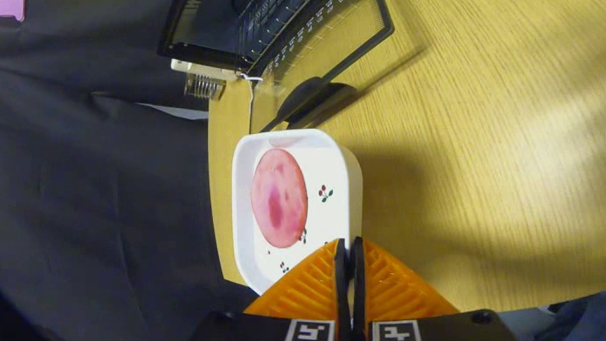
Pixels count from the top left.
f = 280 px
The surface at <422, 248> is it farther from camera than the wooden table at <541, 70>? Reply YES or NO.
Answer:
YES
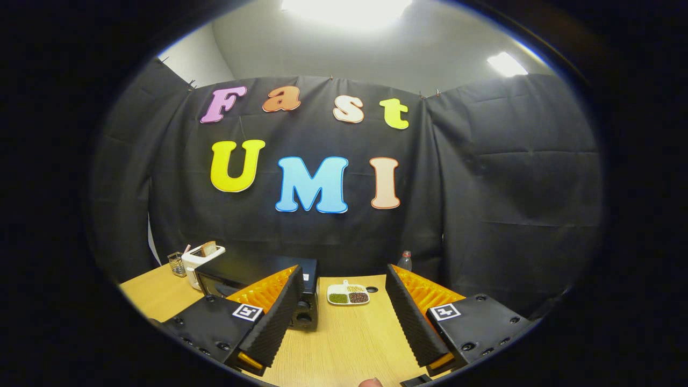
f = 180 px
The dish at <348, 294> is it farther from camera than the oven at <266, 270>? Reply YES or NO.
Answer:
YES
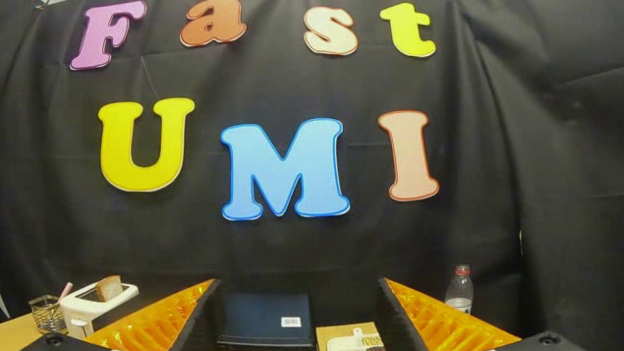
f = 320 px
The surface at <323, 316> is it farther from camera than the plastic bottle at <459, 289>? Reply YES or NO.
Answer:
YES
